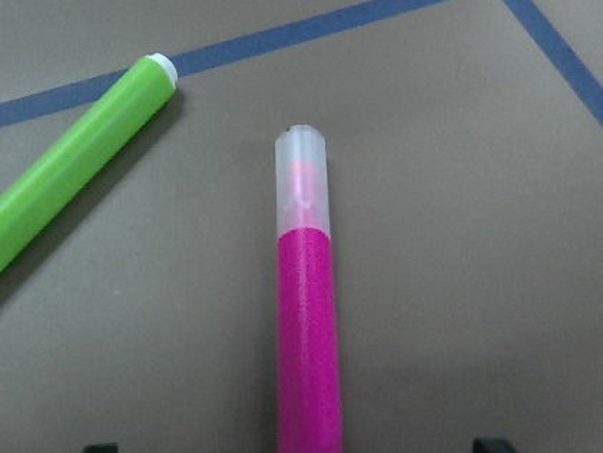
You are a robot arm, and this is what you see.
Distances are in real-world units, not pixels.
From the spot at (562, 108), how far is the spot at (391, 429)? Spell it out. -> five inches
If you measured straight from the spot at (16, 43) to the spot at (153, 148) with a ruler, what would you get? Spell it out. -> three inches
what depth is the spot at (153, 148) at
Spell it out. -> eight inches
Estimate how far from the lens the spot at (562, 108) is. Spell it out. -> nine inches
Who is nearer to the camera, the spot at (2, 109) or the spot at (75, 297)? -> the spot at (75, 297)
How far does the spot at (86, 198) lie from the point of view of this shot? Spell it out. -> eight inches
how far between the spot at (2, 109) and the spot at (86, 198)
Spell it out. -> two inches
